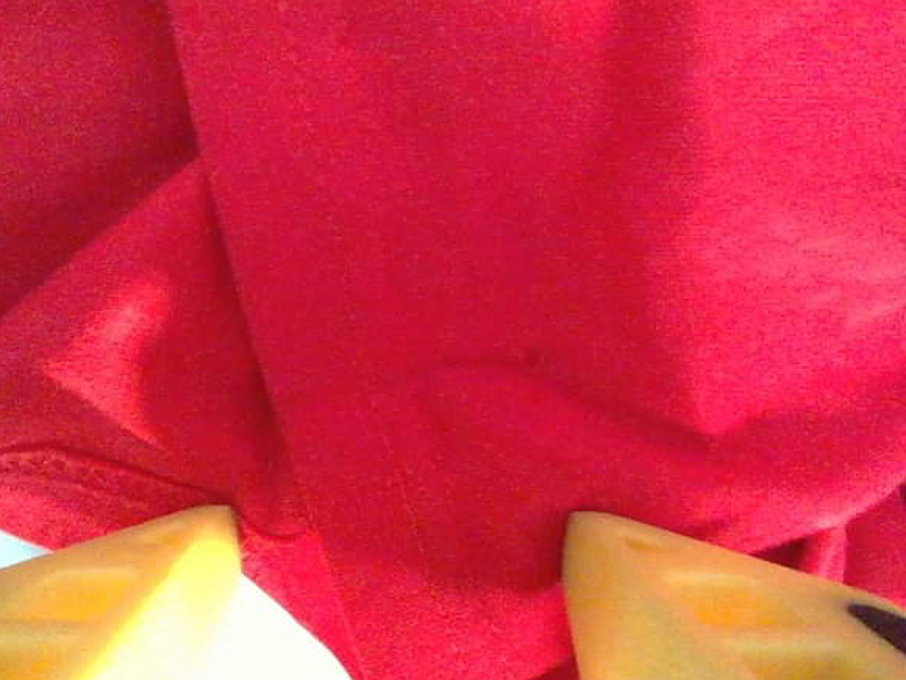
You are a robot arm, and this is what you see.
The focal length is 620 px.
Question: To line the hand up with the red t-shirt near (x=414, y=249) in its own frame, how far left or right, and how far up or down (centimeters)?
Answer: Right by 0.2 cm / up by 4.4 cm.

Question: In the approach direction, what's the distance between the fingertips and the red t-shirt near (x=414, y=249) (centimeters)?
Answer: About 0.9 cm.

